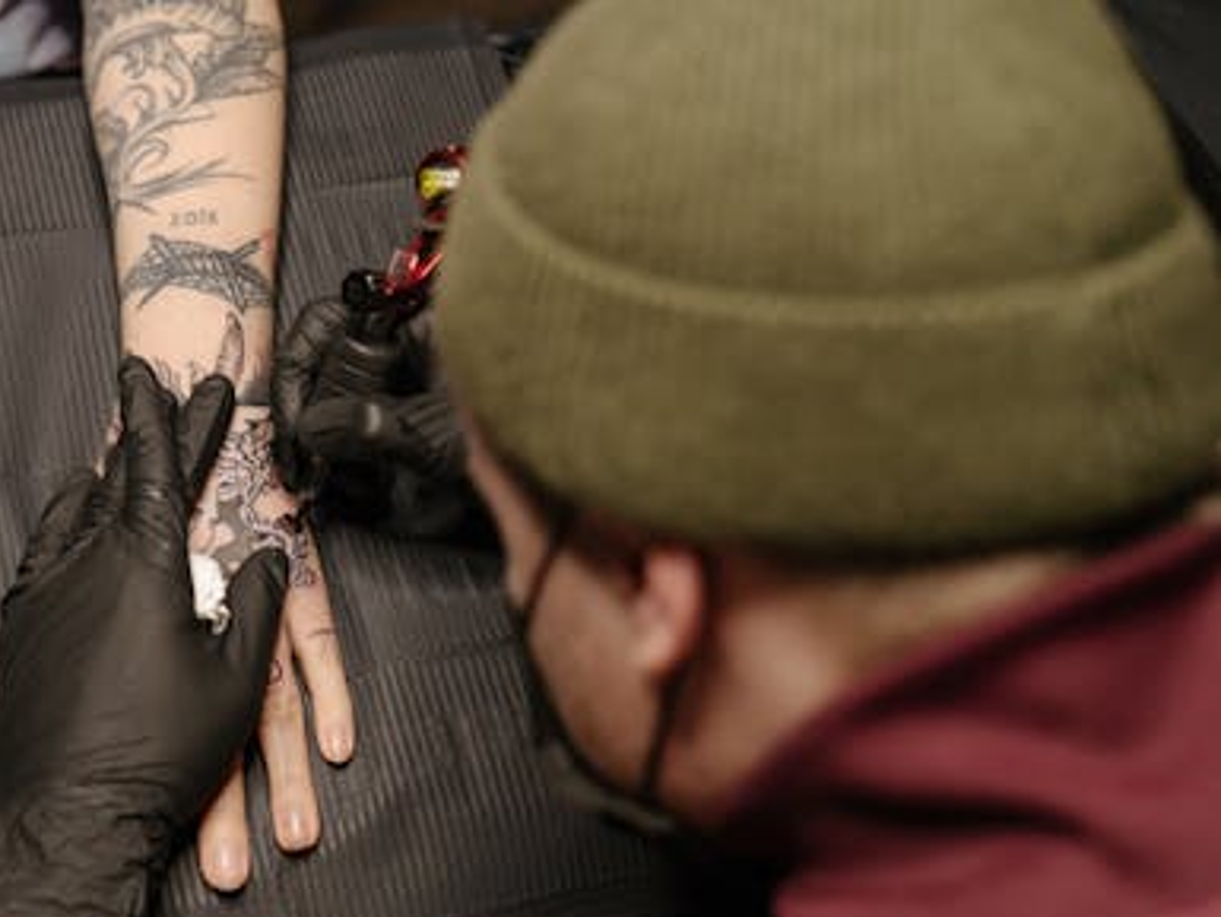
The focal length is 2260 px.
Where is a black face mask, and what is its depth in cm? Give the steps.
Pixel: (566, 747)
Edge pixels: (553, 521), (626, 826)
Apparent span = √((626 - 553)² + (826 - 521)²) = 314 px
Actual span ≈ 10.2 cm
Distance = focal length · actual span / apparent span = 2260 · 10.2 / 314 = 73.4 cm
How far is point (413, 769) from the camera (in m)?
0.867
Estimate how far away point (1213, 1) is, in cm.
114.4
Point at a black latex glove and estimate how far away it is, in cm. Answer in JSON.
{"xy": [115, 683], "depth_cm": 84.2}
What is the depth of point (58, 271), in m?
0.973
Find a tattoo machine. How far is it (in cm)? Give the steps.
Pixel: (410, 258)
Edge pixels: (363, 337), (461, 147)
Apparent span = √((461 - 363)² + (337 - 147)²) = 214 px
Actual span ≈ 8.7 cm
Distance = focal length · actual span / apparent span = 2260 · 8.7 / 214 = 91.9 cm
